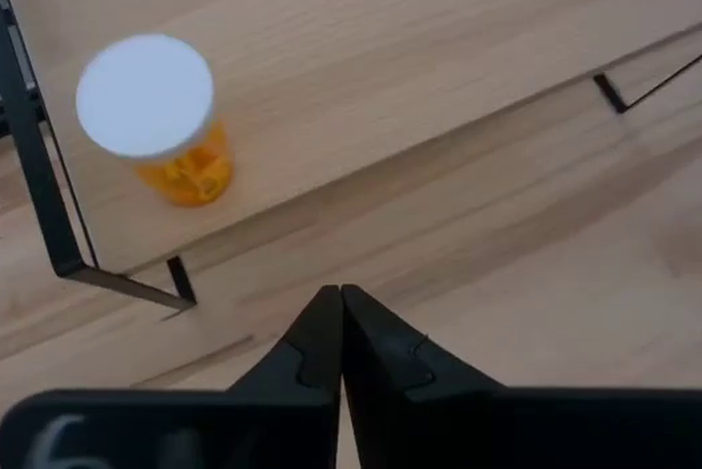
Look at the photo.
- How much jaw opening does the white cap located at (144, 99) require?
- 4 cm
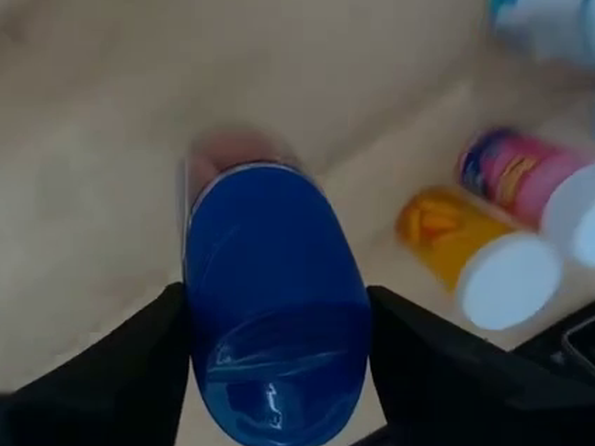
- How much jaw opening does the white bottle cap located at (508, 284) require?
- 4 cm
